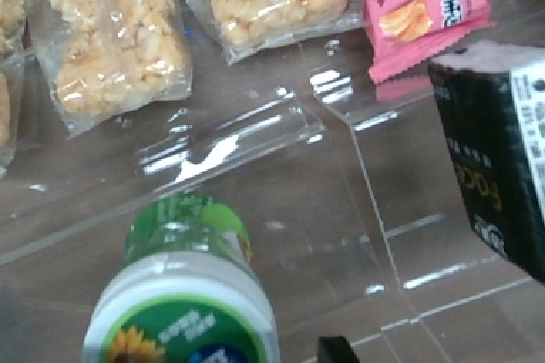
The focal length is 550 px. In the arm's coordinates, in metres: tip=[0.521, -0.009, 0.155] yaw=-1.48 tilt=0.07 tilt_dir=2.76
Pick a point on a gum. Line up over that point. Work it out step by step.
Gum: at (180, 332)
Spot straight below the gripper: (162, 342)
Error right in the picture ≈ 0.006 m
Error up in the picture ≈ 0.008 m
Picture right, in the arm's axes = (cos(yaw), sin(yaw)) = (cos(-1.48), sin(-1.48)) = (0.091, -0.996)
Picture up, in the arm's axes = (-sin(yaw), cos(yaw)) = (0.996, 0.091)
Move = error right × picture right + error up × picture up = 0.006 × (0.091, -0.996) + 0.008 × (0.996, 0.091) = (0.009, -0.005) m
New position = tip + move = (0.521, -0.009) + (0.009, -0.005) = (0.530, -0.014) m
Length of the move = √(0.009² + (-0.005)²) = 0.010 m
Already lined up (within 0.02 m)? 0.010 < 0.02, so yes
